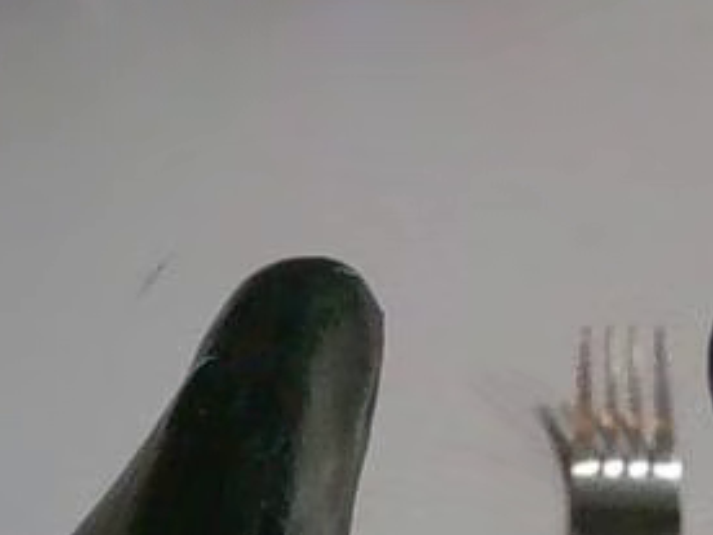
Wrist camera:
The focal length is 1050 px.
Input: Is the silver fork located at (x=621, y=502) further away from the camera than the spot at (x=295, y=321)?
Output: Yes.
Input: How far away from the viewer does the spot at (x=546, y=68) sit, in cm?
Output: The spot at (x=546, y=68) sits about 46.1 centimeters away.
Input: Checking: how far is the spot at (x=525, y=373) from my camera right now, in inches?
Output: I'd estimate 10.6 inches.
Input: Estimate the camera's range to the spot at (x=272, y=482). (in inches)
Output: 2.6 inches or so.
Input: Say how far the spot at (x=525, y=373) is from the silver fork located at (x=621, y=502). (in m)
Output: That's roughly 0.052 meters.
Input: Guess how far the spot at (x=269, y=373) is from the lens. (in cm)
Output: I'd estimate 7.6 centimeters.
